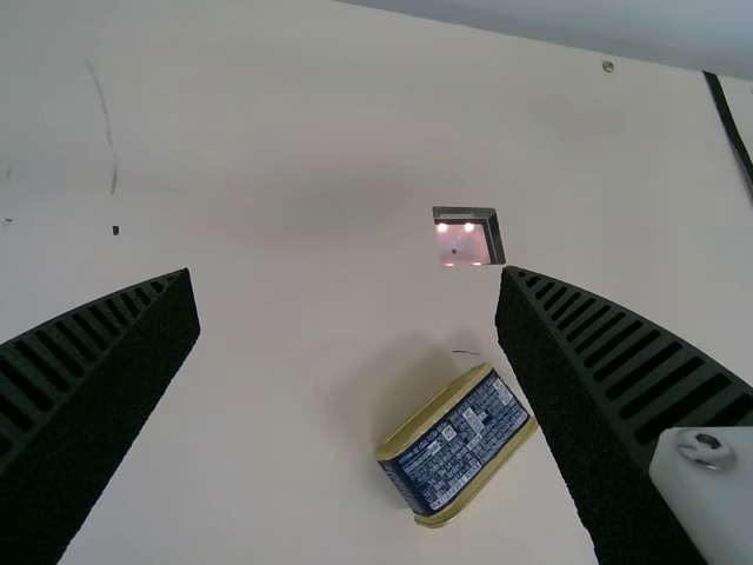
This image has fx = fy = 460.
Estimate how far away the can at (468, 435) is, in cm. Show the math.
True size ≈ 9.3 cm
Edges: (402, 494), (513, 396)
Size in the image = √((513 - 402)² + (494 - 396)²) = 148 px
Depth = focal length · true size / size in the image = 460 · 9.3 / 148 = 28.9 cm
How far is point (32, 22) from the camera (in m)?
0.310
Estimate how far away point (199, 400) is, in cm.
28.2
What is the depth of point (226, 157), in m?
0.331
